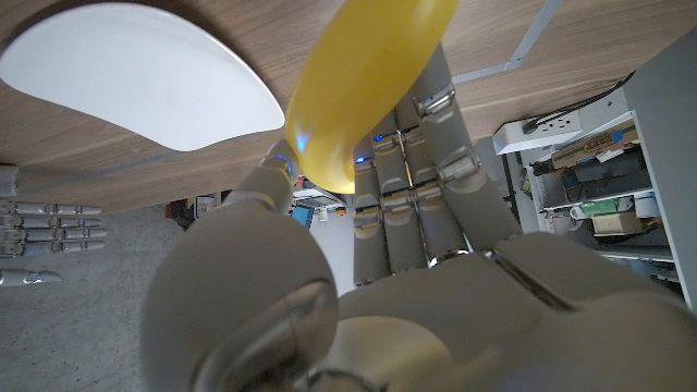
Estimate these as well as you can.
plate pixel - (143, 75)
